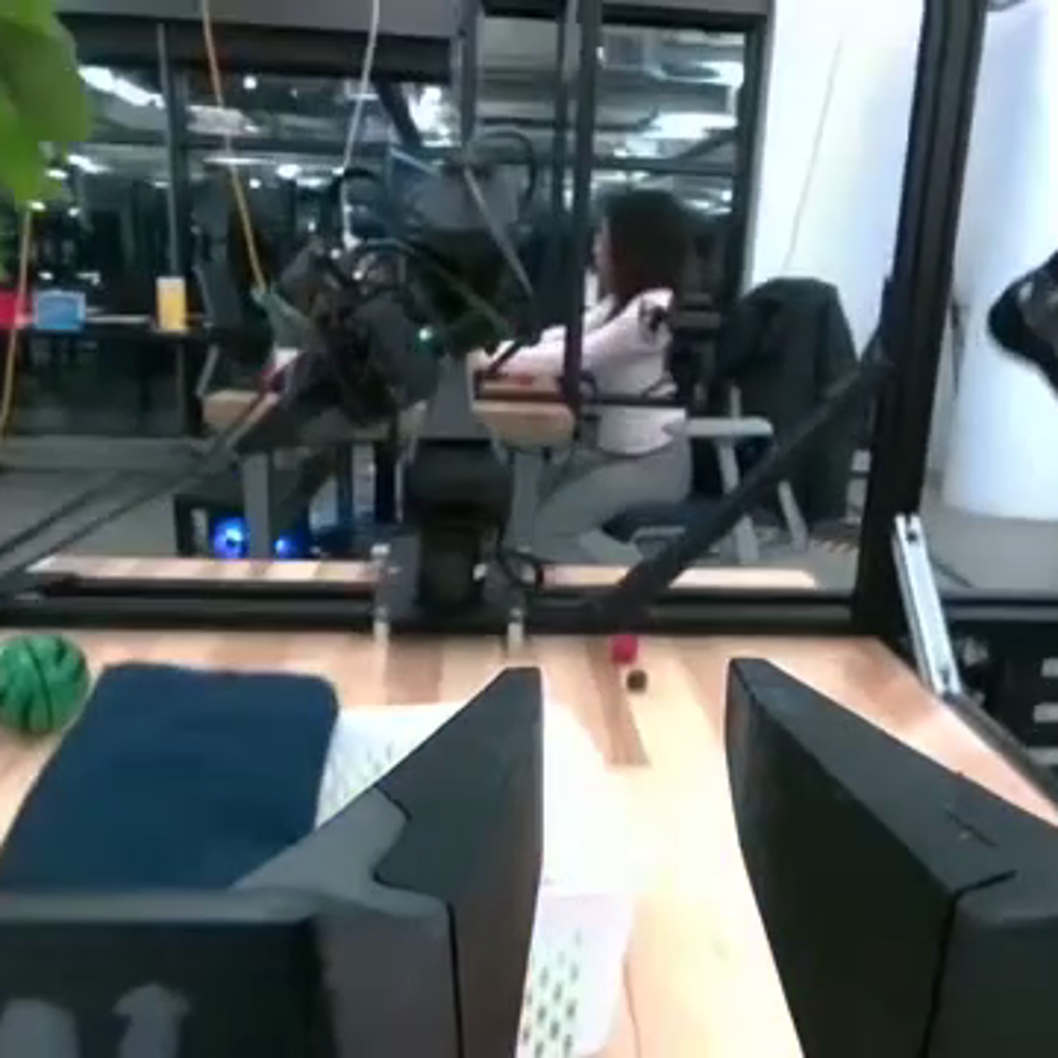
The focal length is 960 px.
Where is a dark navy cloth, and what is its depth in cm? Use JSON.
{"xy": [168, 803], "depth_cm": 36.7}
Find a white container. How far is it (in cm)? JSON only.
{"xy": [586, 1000], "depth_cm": 34.9}
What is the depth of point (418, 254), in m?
0.61
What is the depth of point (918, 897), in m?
0.06
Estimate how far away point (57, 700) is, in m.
0.58
